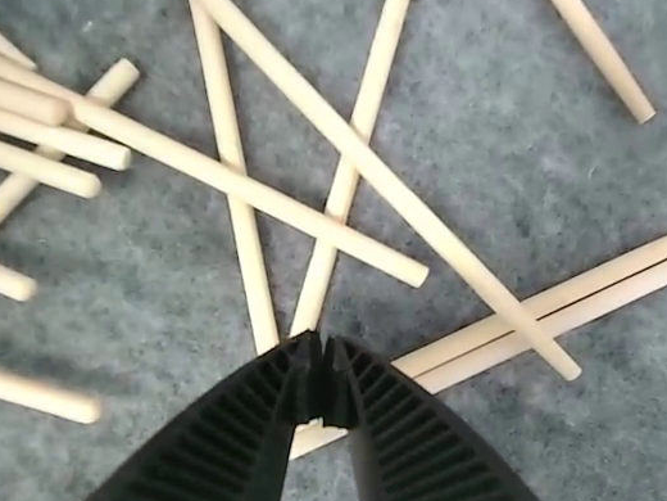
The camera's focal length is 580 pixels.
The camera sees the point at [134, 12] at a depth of 5.6 inches.
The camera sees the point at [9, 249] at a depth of 5.5 inches.
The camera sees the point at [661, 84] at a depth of 6.0 inches.
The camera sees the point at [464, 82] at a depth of 5.9 inches.
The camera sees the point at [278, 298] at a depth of 5.7 inches.
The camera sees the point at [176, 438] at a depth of 3.6 inches.
